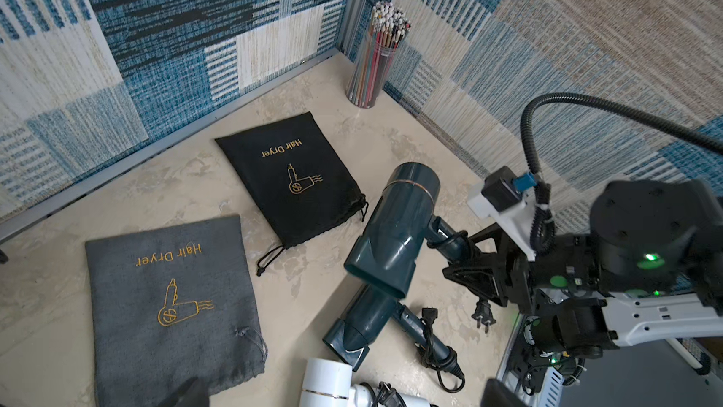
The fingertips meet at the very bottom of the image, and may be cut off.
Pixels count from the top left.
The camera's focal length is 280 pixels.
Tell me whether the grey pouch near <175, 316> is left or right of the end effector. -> Left.
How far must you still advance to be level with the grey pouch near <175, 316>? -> Around 9.8 inches.
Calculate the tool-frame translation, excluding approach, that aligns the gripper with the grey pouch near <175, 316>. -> Left: 9.5 inches, down: 7.7 inches.
